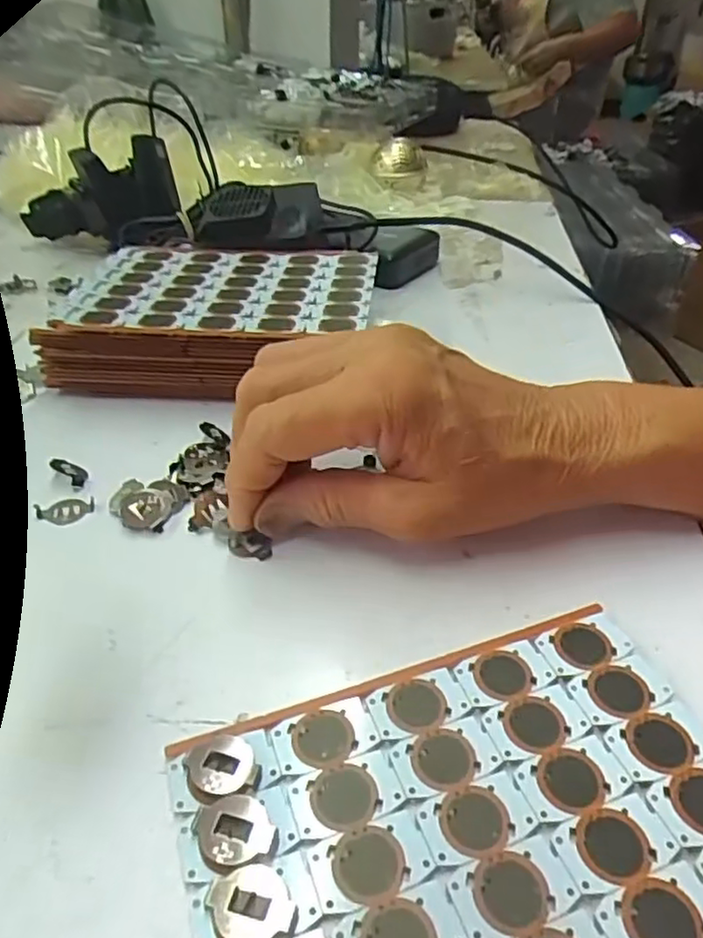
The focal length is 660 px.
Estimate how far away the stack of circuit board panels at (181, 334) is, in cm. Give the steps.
Endpoints: (47, 323), (365, 327)
True span ≈ 18.0 cm
Span in the image = √((365 − 47)² + (327 − 323)²) = 318 px
Distance from the camera = focal length × true span / span in the image = 660 × 18.0 / 318 = 37.4 cm
